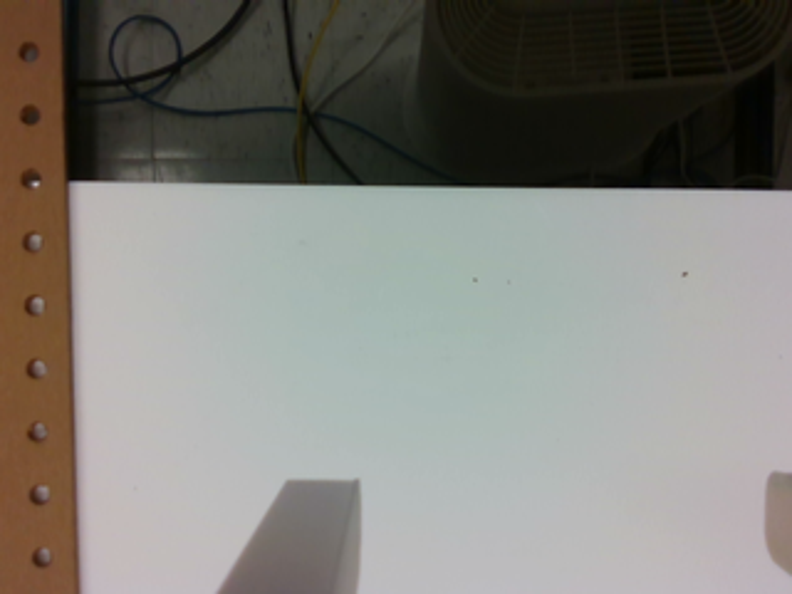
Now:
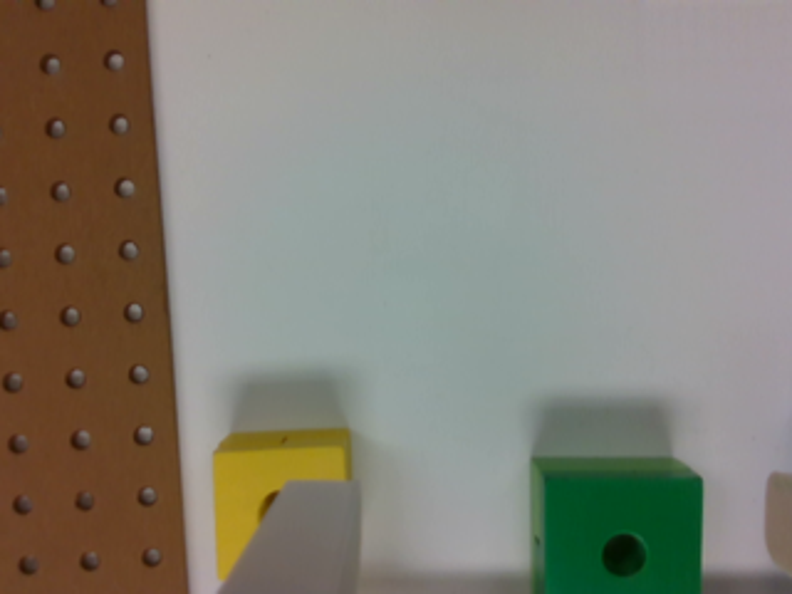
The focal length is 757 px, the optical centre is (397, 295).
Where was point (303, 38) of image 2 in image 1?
[230, 475]
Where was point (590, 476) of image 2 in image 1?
out of view
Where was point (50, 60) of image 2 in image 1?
out of view
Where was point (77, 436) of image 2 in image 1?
out of view
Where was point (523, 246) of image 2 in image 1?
out of view
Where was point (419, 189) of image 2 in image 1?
out of view
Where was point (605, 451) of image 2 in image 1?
out of view
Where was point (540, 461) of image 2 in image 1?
out of view
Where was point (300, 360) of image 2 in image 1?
out of view
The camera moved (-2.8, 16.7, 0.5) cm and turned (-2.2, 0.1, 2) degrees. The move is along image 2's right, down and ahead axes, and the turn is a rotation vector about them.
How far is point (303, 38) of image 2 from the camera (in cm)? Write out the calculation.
Same point in image 1: (230, 475)
Lens distortion: small
Without the rotation = (230, 475) rotated by (2.2, -0.1, -2) degrees = (236, 450)
Disparity in y = 450 − 38 = 412 px
Pixels from centre = 450 − 295 = 155 px
Depth = (focal length × move down − pixels from centre × move ahead) ÷ disparity = (757 × 16.7 − 155 × 0.5) ÷ 412 = (12641.9 − 77.5) ÷ 412 = 12564.4 ÷ 412 = 30.5 cm
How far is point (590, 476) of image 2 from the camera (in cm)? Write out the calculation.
Same point in image 1: out of view, so can't triangulate
Depth by eye ≈ 29.0 cm
